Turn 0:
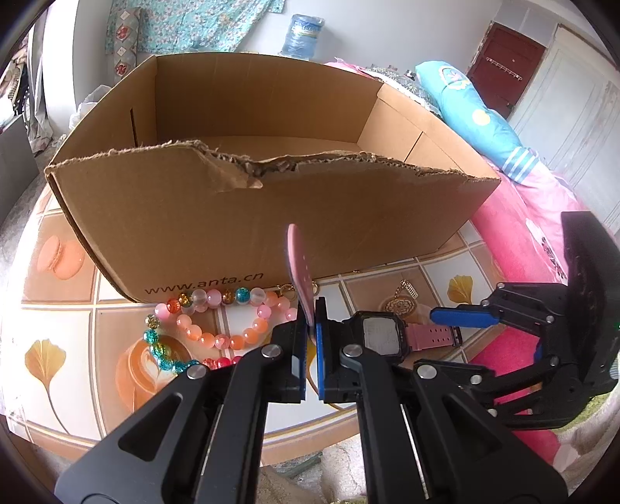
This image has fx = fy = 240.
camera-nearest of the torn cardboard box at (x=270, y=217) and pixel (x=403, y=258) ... The torn cardboard box at (x=270, y=217).
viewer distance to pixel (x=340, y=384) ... 69 millimetres.
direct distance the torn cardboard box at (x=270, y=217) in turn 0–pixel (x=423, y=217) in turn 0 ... 114 millimetres.
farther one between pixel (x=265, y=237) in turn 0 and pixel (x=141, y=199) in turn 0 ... Pixel (x=265, y=237) in turn 0.
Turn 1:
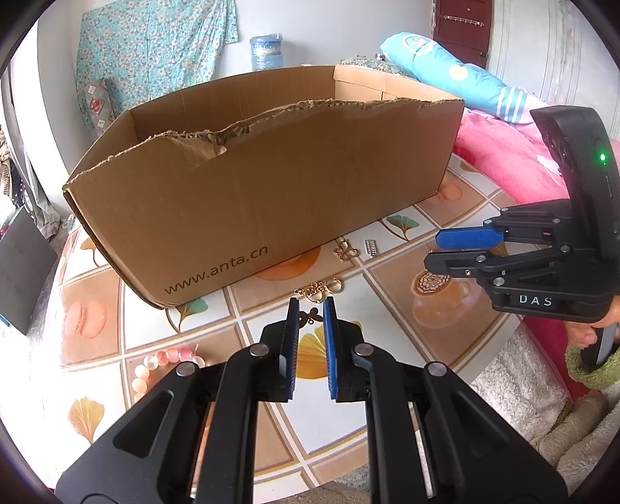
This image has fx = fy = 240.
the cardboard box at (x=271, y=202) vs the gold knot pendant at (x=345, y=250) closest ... The cardboard box.
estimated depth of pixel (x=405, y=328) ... 140 millimetres.
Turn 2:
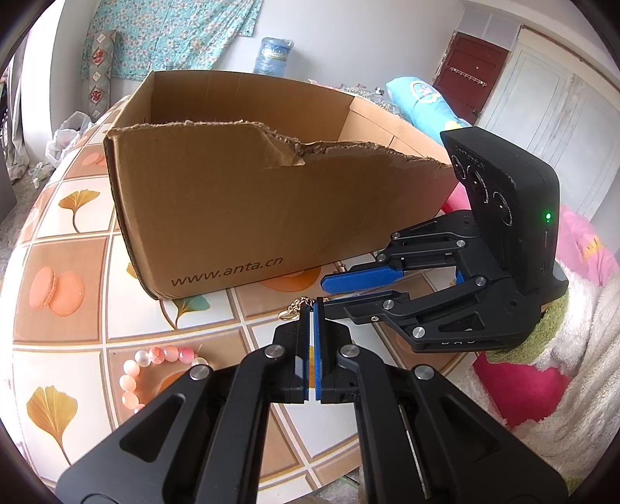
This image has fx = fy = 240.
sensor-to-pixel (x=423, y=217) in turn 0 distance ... 159 millimetres.
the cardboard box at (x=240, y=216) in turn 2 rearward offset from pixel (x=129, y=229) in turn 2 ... 30 millimetres.
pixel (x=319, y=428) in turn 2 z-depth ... 108 millimetres.
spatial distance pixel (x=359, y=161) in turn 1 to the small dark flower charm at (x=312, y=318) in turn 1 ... 106 millimetres.
